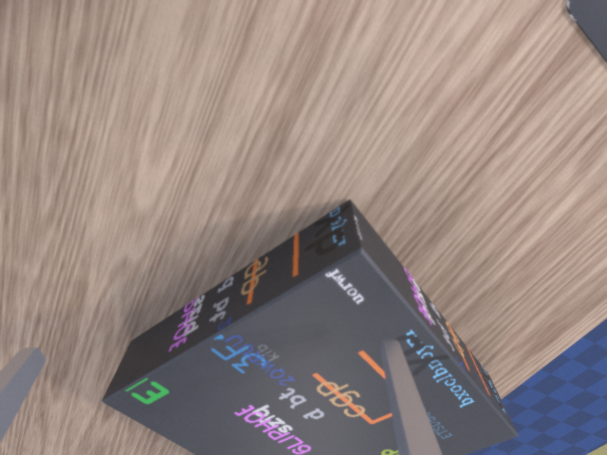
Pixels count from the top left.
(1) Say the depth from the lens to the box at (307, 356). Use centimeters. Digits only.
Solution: 11.8
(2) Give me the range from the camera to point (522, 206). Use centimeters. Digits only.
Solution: 12.1
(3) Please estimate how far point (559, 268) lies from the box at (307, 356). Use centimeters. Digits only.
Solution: 9.6
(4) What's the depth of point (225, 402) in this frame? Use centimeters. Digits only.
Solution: 13.0
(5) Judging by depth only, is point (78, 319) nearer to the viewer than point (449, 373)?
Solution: no
